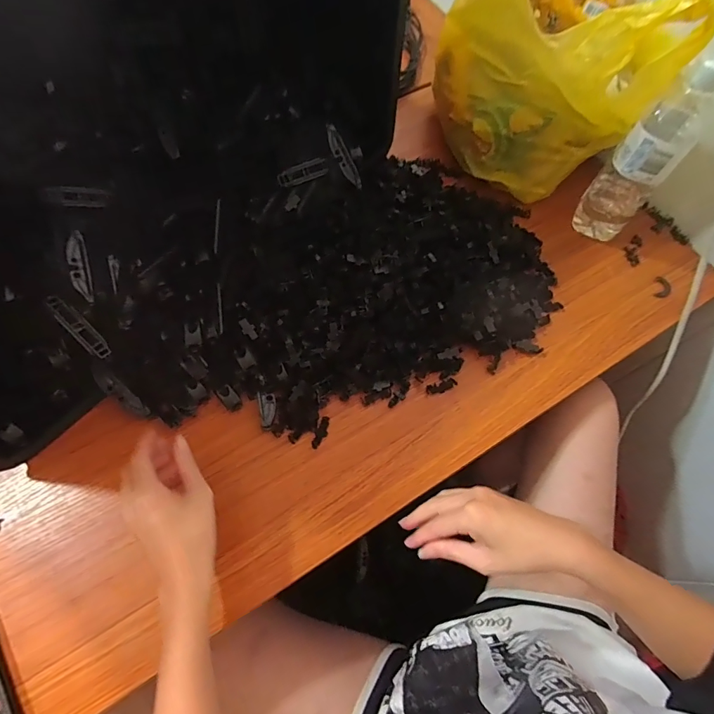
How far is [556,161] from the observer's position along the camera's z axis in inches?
21.19

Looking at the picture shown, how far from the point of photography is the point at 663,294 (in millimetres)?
525

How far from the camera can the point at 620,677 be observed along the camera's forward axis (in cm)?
42.1

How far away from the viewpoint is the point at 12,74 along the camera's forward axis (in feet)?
1.579

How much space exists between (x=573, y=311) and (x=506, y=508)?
0.296 meters

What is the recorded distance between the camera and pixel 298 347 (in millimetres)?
459

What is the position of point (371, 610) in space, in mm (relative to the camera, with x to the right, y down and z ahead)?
(25, 429, 708)

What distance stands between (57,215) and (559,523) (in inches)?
23.54

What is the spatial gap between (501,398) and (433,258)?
6.90 inches

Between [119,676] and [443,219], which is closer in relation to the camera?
[119,676]

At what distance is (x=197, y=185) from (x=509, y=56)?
0.388 metres

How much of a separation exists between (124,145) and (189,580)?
50.0cm

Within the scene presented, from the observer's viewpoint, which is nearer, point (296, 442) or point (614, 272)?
point (296, 442)

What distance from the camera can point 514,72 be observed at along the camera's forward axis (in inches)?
18.26

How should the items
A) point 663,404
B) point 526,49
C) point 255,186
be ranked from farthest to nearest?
point 663,404 → point 255,186 → point 526,49

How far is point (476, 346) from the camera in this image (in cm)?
48.1

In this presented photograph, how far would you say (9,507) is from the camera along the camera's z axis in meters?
0.425

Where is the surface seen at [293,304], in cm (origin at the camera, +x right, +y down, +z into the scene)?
(-6.8, -5.7, 46.1)

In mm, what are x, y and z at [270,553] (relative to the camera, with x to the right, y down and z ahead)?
(-83, 191, 409)

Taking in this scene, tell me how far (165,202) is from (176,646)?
0.469 metres

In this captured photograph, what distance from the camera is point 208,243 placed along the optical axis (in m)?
0.502

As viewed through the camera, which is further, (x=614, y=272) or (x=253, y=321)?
(x=614, y=272)

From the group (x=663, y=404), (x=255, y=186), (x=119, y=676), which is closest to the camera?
(x=119, y=676)
